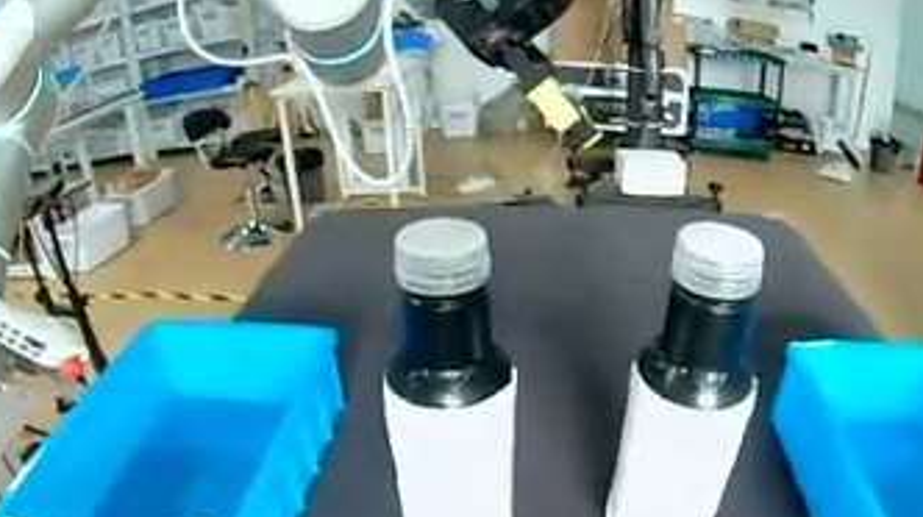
<question>Grasp planning: width of the grey cap at [443, 254]? In mm, please.</question>
<answer>38</answer>
<question>How far apart are the grey cap at [443, 254] and the bottle at [690, 407] in real space, point to point? In mm, please.</question>
<answer>129</answer>
<question>How far off is the grey cap at [443, 254] from whoever took this picture? In mm, please.</question>
<answer>231</answer>
